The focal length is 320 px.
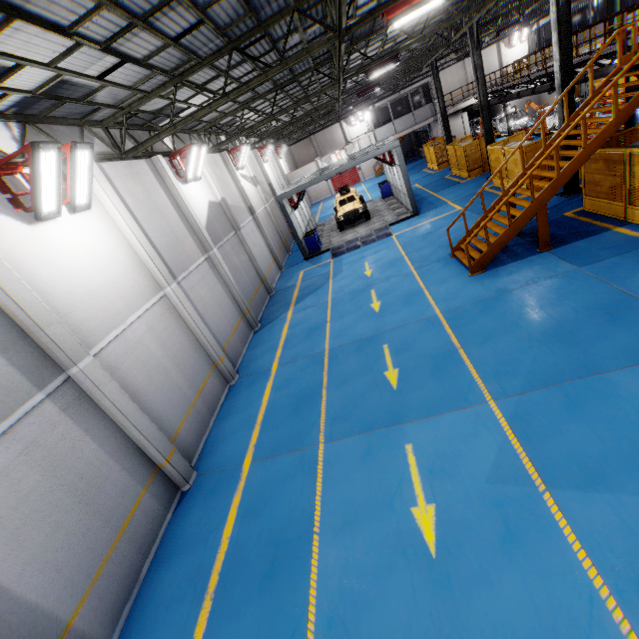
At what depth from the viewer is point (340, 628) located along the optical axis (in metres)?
4.61

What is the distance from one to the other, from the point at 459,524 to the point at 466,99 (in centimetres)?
4106

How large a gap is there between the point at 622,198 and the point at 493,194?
8272mm

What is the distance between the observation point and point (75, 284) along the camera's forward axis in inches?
288

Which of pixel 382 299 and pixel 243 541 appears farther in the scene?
pixel 382 299

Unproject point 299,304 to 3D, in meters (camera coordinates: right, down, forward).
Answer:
(-1.01, -0.77, 15.84)

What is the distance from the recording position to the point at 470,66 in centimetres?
3850

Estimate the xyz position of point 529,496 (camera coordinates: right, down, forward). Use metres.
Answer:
(3.31, 2.79, 5.03)

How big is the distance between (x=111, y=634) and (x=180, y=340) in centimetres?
661

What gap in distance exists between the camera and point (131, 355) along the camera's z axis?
810 centimetres

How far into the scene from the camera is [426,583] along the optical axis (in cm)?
464

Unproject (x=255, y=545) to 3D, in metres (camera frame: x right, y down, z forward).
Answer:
(-1.25, 4.38, 6.19)

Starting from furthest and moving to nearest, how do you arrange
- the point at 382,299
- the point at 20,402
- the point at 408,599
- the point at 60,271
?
the point at 382,299
the point at 60,271
the point at 20,402
the point at 408,599

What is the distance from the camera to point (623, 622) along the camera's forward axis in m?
3.63

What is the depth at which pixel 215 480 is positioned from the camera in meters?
8.06

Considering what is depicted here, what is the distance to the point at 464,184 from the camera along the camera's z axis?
2203 cm

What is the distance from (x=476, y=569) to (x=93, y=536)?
6.62 m

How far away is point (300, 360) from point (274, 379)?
1.11 metres

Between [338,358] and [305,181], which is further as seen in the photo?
[305,181]

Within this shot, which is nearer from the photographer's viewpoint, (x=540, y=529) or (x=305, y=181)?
(x=540, y=529)

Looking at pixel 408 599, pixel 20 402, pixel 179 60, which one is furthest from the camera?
pixel 179 60

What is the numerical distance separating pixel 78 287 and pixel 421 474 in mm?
8439

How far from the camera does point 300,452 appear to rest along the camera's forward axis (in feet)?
25.3
